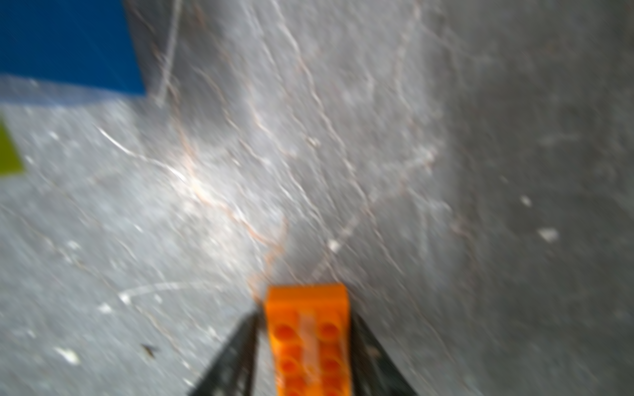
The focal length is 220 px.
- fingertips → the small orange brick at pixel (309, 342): 0.8 cm.
